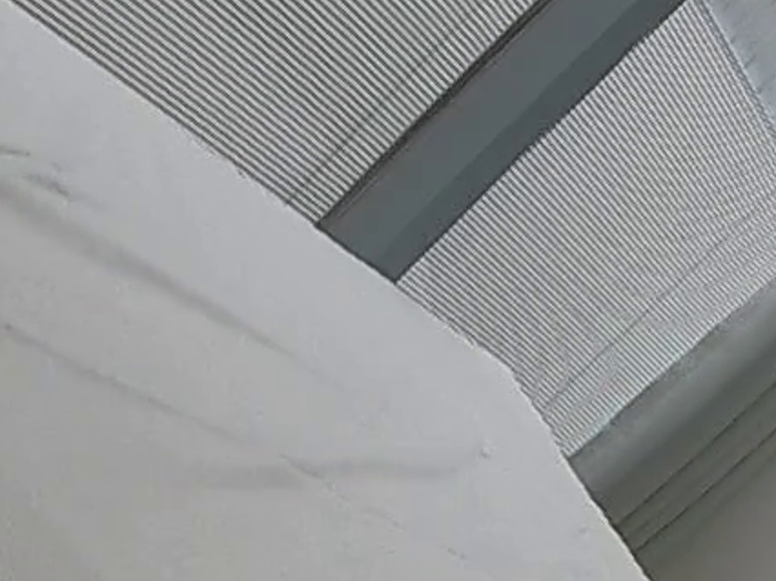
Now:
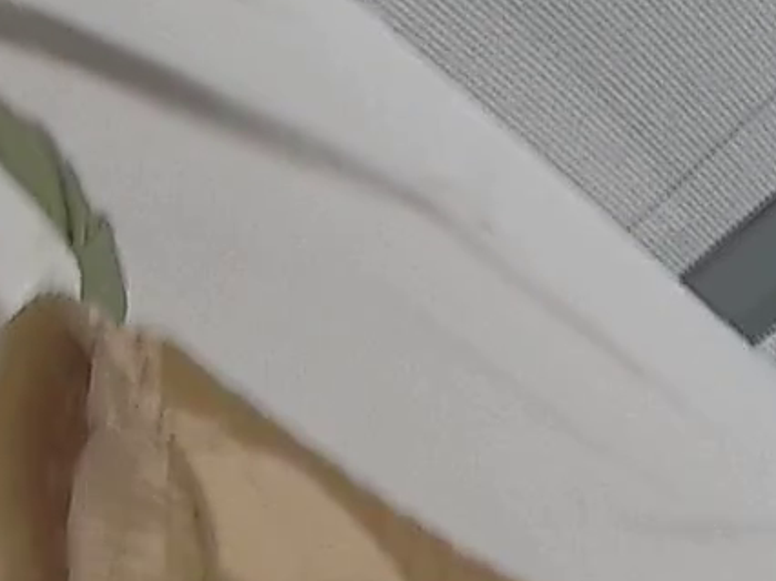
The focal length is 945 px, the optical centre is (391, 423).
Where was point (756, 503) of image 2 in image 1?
[378, 431]
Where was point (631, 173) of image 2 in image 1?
[285, 110]
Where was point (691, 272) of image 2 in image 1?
[336, 204]
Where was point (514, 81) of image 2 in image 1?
[141, 25]
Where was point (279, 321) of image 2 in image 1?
out of view
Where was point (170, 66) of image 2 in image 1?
out of view
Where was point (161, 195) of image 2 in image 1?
out of view
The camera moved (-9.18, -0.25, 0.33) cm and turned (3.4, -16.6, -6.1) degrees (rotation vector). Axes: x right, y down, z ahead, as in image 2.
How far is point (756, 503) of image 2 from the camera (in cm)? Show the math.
In image 1: (378, 431)
Lens distortion: too large to triangulate
Depth: about 75.5 cm
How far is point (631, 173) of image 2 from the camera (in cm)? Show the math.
In image 1: (285, 110)
Lens distortion: too large to triangulate
Depth: about 136.5 cm
